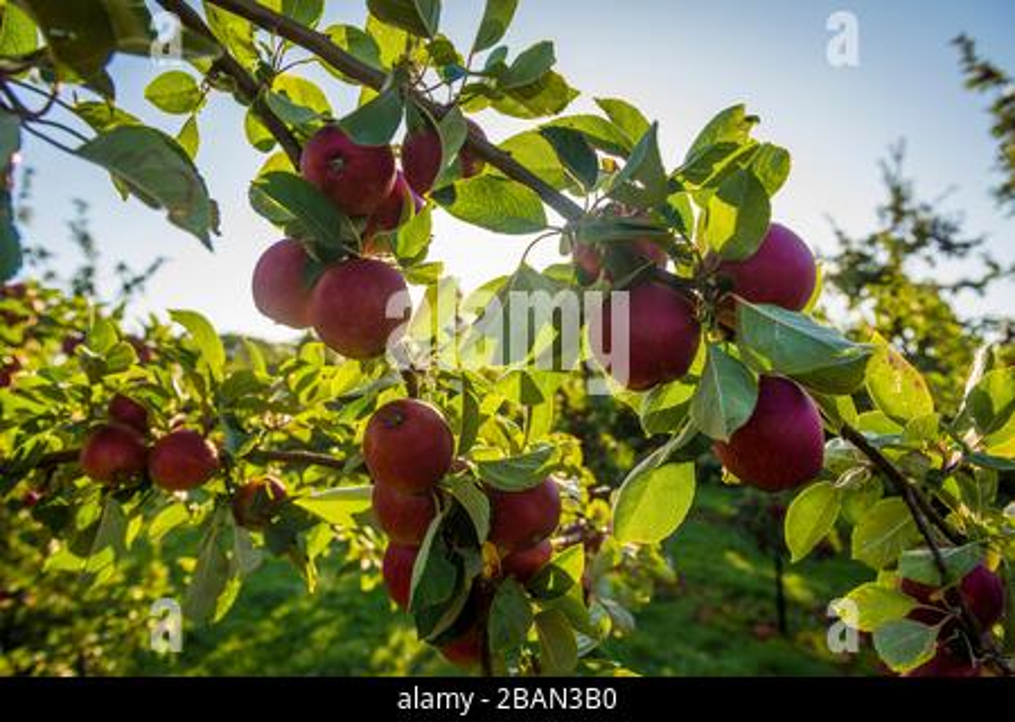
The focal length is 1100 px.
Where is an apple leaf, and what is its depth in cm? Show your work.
Location: (722, 395)
Edges: (718, 438), (727, 355)
Apparent size = sqrt((727 - 718)**2 + (438 - 355)**2) = 83 px
True size ~ 5.3 cm
Distance = focal length * true size / apparent size = 1100 * 5.3 / 83 = 70.2 cm
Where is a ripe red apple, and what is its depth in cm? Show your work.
Location: (777, 438)
Edges: (754, 486), (801, 389)
Apparent size = sqrt((801 - 754)**2 + (486 - 389)**2) = 108 px
True size ~ 7.3 cm
Distance = focal length * true size / apparent size = 1100 * 7.3 / 108 = 74.4 cm
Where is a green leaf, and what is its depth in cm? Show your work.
Location: (156, 174)
Edges: (100, 134), (215, 222)
Apparent size = sqrt((215 - 100)**2 + (222 - 134)**2) = 145 px
True size ~ 8.4 cm
Distance = focal length * true size / apparent size = 1100 * 8.4 / 145 = 63.7 cm
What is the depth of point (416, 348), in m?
0.925
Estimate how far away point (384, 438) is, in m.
0.837
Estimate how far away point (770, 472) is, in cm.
74.5
